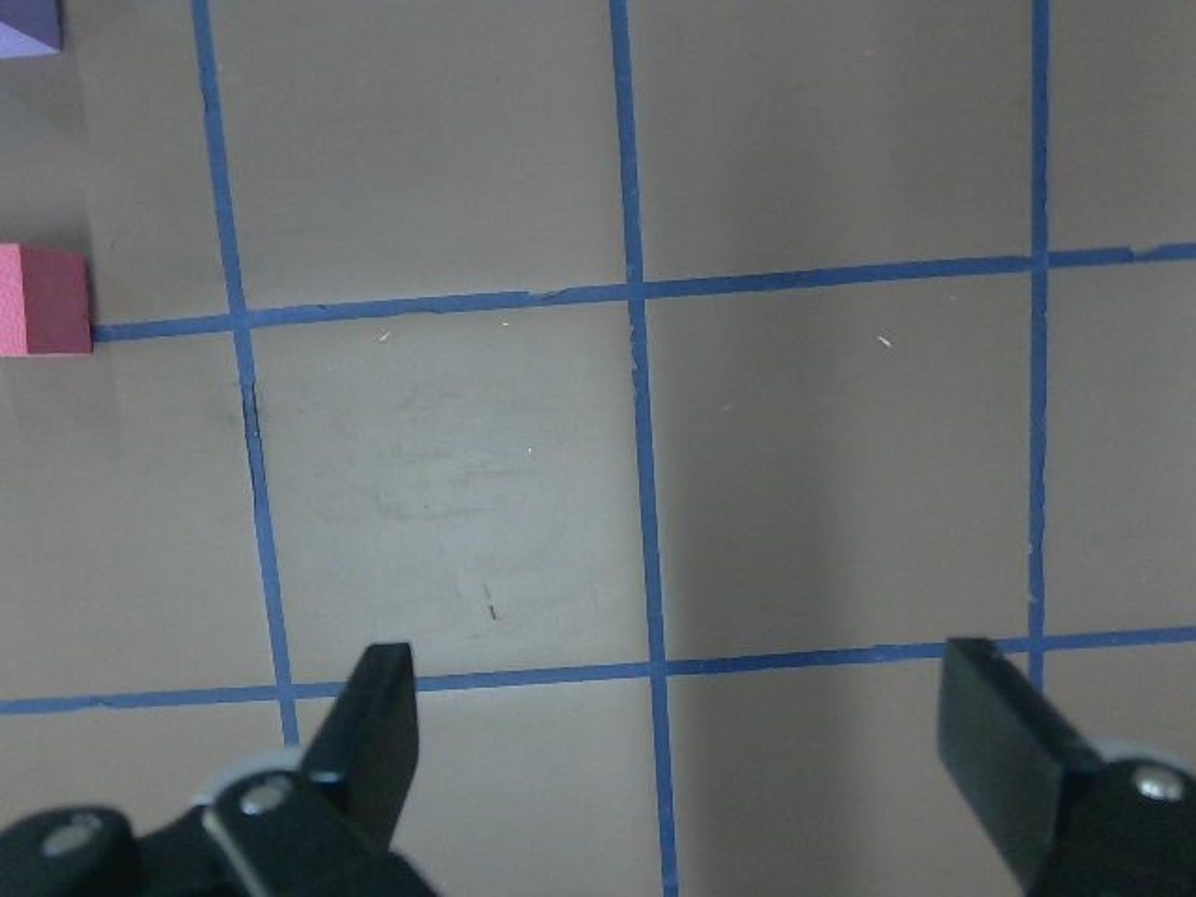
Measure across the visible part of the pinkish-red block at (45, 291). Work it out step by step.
True size ≈ 5.9 cm
Edges: (45, 249), (45, 354)
Size in pixels = 354 − 249 = 105 px
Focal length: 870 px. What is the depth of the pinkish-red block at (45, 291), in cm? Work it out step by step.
Distance from the camera = focal length × true size / size in pixels = 870 × 5.9 / 105 = 48.9 cm
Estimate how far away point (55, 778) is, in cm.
57.4
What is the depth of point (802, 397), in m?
0.533
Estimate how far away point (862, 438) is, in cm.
53.6
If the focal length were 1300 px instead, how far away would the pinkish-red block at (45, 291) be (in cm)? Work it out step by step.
Distance from the camera = focal length × true size / size in pixels = 1300 × 5.9 / 105 = 73.0 cm
